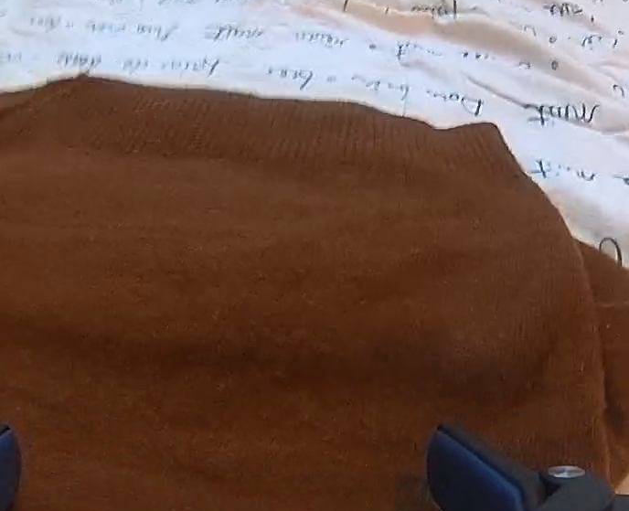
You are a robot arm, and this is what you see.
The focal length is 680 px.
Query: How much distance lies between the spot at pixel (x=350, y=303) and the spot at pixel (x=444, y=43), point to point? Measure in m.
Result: 0.304
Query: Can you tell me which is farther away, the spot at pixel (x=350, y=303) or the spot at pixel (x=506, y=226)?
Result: spot at pixel (x=506, y=226)
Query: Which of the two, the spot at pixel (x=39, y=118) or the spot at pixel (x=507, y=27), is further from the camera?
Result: spot at pixel (x=507, y=27)
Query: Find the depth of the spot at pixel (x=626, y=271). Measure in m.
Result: 0.229
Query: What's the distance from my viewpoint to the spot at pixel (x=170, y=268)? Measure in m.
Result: 0.211
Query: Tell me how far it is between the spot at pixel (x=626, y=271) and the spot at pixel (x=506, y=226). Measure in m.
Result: 0.049
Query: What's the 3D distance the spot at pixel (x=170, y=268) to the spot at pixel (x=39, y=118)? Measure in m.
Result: 0.166
